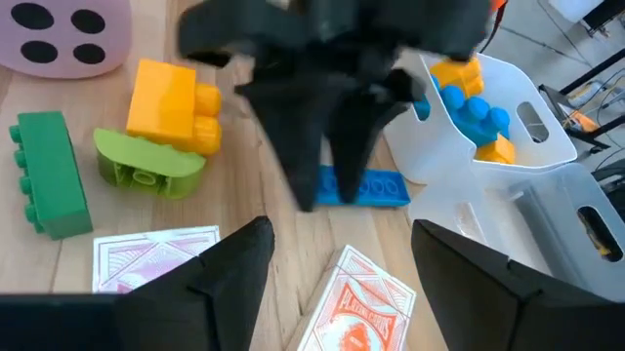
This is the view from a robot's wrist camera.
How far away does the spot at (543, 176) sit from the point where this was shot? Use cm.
34
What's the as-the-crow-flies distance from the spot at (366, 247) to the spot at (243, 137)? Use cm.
14
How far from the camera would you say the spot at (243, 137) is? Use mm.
263
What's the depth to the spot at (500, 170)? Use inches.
12
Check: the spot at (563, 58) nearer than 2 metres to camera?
No.
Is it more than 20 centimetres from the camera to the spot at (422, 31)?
No.
